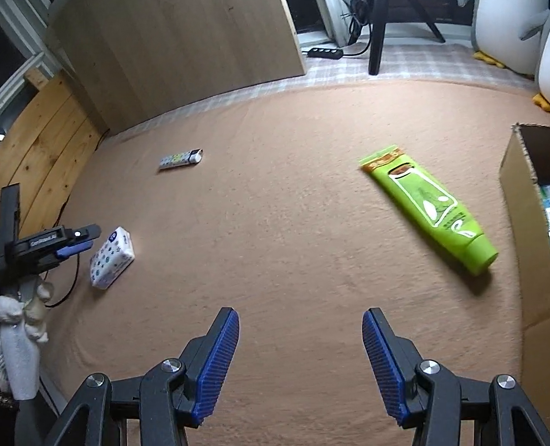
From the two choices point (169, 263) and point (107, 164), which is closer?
point (169, 263)

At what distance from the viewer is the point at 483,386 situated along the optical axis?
0.184ft

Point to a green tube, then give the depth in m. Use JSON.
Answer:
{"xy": [428, 212], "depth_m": 0.195}

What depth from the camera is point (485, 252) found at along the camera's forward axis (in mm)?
150

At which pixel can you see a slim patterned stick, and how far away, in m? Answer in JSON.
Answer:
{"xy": [180, 158], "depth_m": 0.380}

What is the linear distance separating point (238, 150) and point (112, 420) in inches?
13.10

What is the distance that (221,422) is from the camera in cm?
18.2

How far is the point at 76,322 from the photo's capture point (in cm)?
32.3

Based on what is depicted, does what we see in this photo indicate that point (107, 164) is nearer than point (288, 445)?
No

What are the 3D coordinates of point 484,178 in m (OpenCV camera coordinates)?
(0.196, -0.047, 0.201)

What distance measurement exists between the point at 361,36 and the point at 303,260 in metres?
0.44

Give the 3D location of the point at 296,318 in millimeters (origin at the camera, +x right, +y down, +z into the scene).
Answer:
(16, 77, 209)

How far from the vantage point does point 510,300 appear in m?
0.14

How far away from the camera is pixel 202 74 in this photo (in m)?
0.45

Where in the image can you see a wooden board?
[175,21]

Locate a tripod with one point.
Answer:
(380, 12)

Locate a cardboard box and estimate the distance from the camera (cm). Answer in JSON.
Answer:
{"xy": [527, 219], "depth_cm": 13.4}

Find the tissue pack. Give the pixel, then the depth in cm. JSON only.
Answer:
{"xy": [112, 256], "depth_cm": 30.5}

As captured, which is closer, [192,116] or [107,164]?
[192,116]

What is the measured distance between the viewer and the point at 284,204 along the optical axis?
273 millimetres

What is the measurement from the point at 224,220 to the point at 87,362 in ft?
0.93

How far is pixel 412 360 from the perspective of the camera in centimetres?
7.4

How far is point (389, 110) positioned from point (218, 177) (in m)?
0.23
